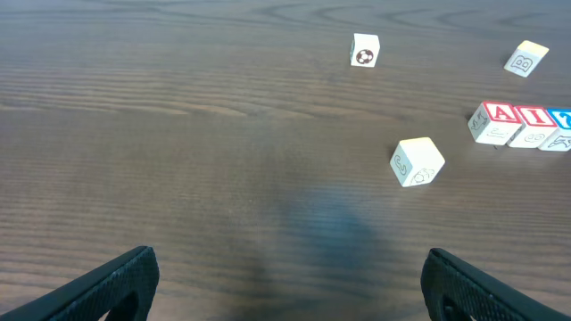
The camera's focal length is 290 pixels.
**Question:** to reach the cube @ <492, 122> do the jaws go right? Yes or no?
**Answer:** Yes.

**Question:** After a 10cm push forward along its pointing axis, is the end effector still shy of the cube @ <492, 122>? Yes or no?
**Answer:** Yes.

